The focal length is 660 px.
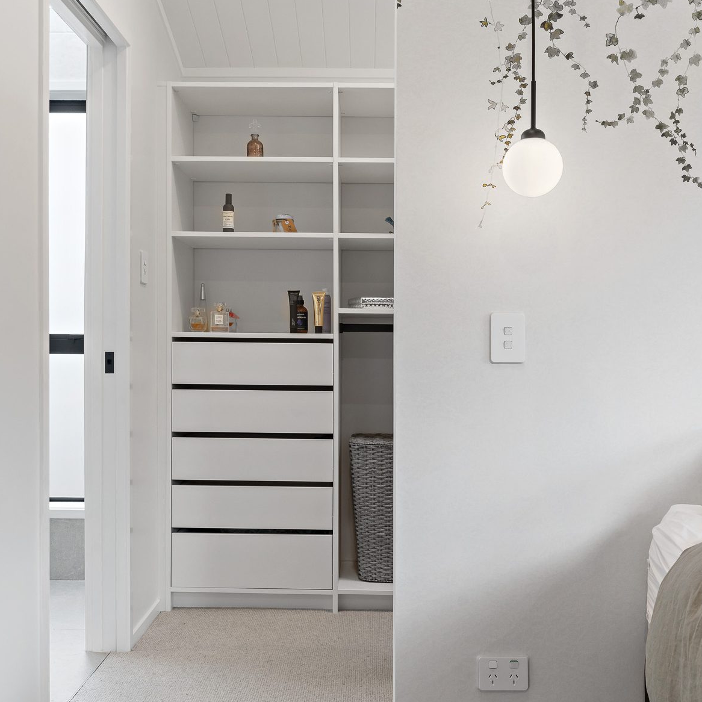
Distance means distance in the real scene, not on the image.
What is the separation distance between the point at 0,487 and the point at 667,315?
5.10ft

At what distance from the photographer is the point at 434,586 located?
4.93 feet

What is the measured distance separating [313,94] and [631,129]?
5.26 ft

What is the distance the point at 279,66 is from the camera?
2.97 meters

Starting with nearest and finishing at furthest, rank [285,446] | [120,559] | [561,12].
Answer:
1. [561,12]
2. [120,559]
3. [285,446]

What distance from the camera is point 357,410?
9.92 feet

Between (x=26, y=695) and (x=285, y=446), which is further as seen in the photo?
(x=285, y=446)

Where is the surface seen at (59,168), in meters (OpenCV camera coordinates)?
(-1.34, -0.84, 3.06)

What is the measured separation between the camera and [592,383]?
149cm

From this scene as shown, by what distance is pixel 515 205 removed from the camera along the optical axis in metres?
1.49

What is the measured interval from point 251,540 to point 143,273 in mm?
1132

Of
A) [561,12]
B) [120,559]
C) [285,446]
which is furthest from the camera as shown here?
[285,446]

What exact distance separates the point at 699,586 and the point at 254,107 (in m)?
2.54

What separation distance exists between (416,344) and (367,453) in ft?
4.24

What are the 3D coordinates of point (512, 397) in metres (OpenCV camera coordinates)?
(0.37, 0.11, 1.50)

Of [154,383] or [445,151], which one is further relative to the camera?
[154,383]

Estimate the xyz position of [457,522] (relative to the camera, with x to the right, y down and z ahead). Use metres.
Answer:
(0.24, 0.39, 1.50)

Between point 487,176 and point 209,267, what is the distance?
182 cm

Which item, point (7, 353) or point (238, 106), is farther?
point (238, 106)

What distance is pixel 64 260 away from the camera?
308 cm

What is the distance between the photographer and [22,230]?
1.60 metres

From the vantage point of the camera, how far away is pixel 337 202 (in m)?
2.69

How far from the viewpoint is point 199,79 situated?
3.01 meters
